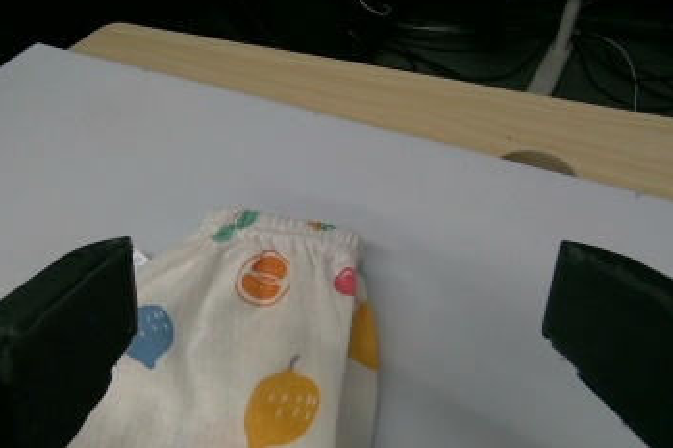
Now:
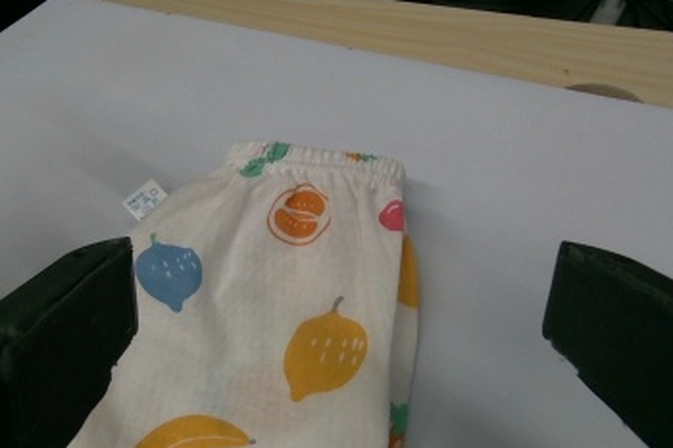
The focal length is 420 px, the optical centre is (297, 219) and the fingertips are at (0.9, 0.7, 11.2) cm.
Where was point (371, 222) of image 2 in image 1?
[326, 287]
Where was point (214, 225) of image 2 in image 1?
[187, 287]
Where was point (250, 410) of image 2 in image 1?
out of view
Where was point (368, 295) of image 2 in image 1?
[321, 353]
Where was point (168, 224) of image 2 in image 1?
[146, 289]
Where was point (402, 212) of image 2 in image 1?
[356, 278]
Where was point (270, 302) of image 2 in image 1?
[235, 360]
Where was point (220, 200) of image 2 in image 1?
[193, 264]
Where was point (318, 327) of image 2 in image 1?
[275, 384]
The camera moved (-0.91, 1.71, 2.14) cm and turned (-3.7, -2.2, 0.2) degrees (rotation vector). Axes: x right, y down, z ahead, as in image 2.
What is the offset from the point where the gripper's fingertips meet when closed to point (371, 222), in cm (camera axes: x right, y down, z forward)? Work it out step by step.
Match in image 1: (326, 287)
Lens distortion: small
With the camera's turn undone = (326, 287) rotated by (3.7, 2.2, -0.2) degrees = (342, 259)
Disparity in y = 259 - 222 = 37 px
Pixels from centre = 259 - 219 = 40 px
Depth = (focal length × move down - pixels from centre × move ahead) / disparity = (420 × 1.71 - 40 × 2.14) / 37 = (718.2 - 85.6) / 37 = 632.6 / 37 = 17.1 cm
Right of the camera = (x - centre x) × depth / focal length = (371 - 297) × 17.1 / 420 = 3.0 cm
Down from the camera = (y - centre y) × depth / focal length = (222 - 219) × 17.1 / 420 = 0.1 cm
Offset = (right, down, depth) - fingertips = (3.0, 0.1, 17.1) - (0.9, 0.7, 11.2) = (2.1, -0.6, 5.9) cm
Between the fingers? no
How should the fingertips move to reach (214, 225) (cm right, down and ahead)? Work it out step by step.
Match in image 1: (187, 287)
Lens distortion: small
With the camera's turn undone = (187, 287) rotated by (3.7, 2.2, -0.2) degrees = (205, 259)
Disparity in y = 259 - 225 = 34 px
Pixels from centre = 259 - 219 = 40 px
Depth = (focal length × move down - pixels from centre × move ahead) / disparity = (420 × 1.71 - 40 × 2.14) / 34 = (718.2 - 85.6) / 34 = 632.6 / 34 = 18.6 cm
Right of the camera = (x - centre x) × depth / focal length = (214 - 297) × 18.6 / 420 = -3.7 cm
Down from the camera = (y - centre y) × depth / focal length = (225 - 219) × 18.6 / 420 = 0.3 cm
Offset = (right, down, depth) - fingertips = (-3.7, 0.3, 18.6) - (0.9, 0.7, 11.2) = (-4.6, -0.4, 7.4) cm
Between the fingers? no
